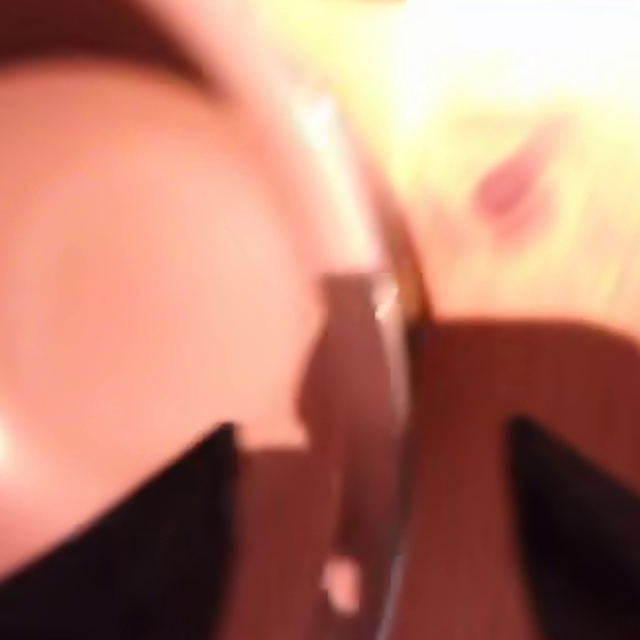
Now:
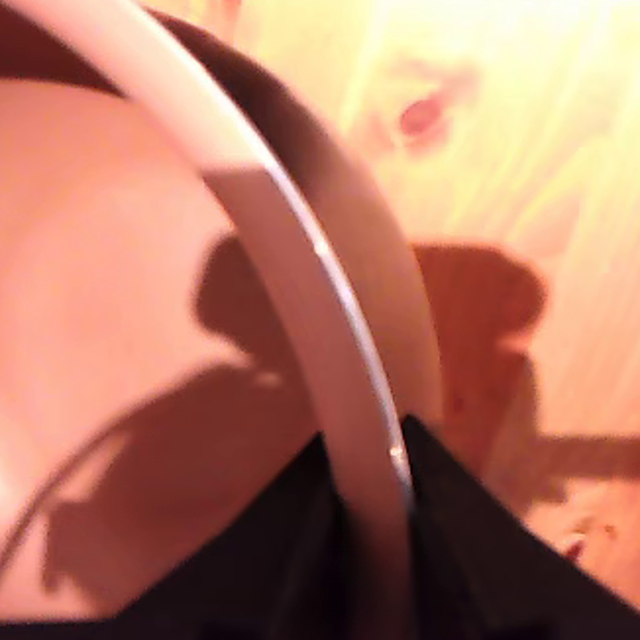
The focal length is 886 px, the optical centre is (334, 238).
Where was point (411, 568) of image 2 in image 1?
on the gripper
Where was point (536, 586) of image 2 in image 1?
on the gripper
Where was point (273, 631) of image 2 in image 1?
on the gripper
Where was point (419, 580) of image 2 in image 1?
on the gripper
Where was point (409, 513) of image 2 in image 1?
on the gripper
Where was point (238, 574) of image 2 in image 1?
on the gripper
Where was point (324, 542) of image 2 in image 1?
on the gripper
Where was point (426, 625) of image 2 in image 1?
on the gripper
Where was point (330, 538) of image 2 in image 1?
on the gripper
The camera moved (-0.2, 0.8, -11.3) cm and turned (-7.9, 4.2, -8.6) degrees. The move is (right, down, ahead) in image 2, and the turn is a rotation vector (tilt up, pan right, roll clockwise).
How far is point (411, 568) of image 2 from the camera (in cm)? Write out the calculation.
Match in image 1: it moves with the camera, so can't triangulate
Depth ≈ 10.7 cm
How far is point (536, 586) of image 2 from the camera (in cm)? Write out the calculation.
Match in image 1: it moves with the camera, so can't triangulate
Depth ≈ 8.4 cm
